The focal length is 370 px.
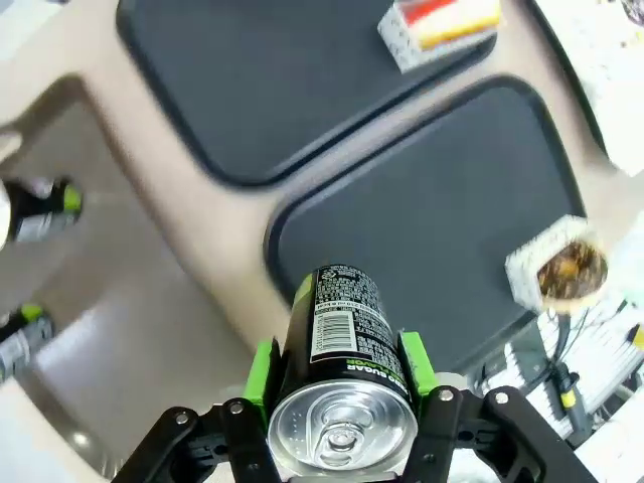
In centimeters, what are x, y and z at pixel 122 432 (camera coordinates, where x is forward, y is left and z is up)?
(34.8, 23.7, -22.0)

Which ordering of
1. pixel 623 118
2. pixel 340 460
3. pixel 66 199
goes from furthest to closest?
pixel 623 118
pixel 66 199
pixel 340 460

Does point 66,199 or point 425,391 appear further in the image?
point 66,199

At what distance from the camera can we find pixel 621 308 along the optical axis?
554 mm

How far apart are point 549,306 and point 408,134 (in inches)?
8.68

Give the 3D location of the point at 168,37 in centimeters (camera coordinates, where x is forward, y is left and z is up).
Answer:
(28.3, 14.4, 19.7)

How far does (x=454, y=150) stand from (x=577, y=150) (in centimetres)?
18.1

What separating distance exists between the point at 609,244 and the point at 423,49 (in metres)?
0.367

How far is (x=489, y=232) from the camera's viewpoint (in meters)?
0.358

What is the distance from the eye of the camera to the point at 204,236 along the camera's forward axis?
324 mm

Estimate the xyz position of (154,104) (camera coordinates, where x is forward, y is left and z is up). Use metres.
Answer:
(0.294, 0.154, 0.131)

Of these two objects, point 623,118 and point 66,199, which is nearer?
point 66,199

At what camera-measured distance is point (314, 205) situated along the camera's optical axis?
330mm

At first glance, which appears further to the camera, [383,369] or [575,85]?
[575,85]

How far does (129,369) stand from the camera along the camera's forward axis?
1.098ft

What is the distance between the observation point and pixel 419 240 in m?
0.349

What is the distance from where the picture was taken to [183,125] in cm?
30.1

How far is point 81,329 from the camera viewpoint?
0.320 meters

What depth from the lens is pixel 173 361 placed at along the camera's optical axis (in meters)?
0.339

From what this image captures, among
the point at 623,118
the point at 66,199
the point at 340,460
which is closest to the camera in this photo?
the point at 340,460

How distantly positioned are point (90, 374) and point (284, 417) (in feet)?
1.148

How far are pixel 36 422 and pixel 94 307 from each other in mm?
230

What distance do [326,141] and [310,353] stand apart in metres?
0.242
